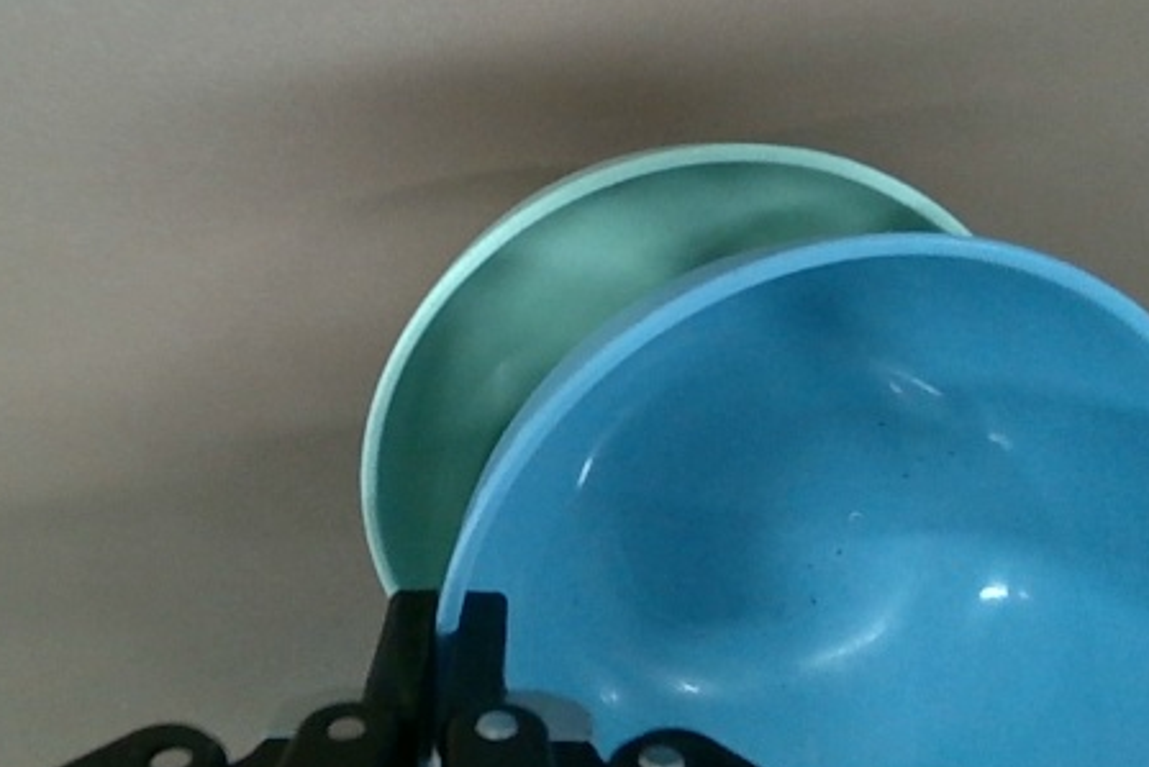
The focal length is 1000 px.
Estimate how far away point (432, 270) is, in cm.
23.2
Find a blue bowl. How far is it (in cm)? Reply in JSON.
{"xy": [886, 511], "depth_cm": 17.5}
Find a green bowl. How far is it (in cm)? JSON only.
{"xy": [634, 221], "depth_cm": 19.0}
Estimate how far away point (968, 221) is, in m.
0.238
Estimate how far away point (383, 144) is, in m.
0.222
